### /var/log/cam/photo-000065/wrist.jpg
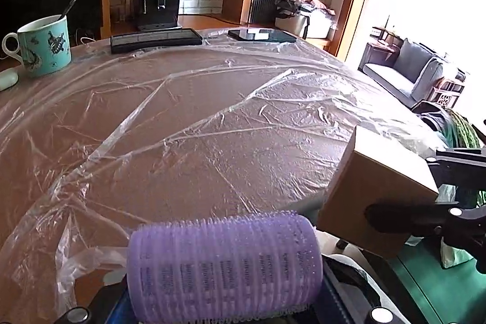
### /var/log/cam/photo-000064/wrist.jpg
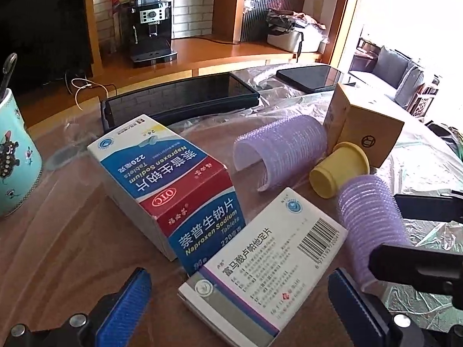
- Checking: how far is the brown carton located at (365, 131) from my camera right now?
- 17.0 cm.
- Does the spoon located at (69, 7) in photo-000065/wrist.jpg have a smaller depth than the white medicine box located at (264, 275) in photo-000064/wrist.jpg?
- No.
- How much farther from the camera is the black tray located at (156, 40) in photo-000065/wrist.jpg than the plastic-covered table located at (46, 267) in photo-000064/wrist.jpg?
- 28.6 cm.
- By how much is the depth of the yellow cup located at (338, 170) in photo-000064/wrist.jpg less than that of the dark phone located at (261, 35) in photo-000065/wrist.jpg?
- 34.8 cm.
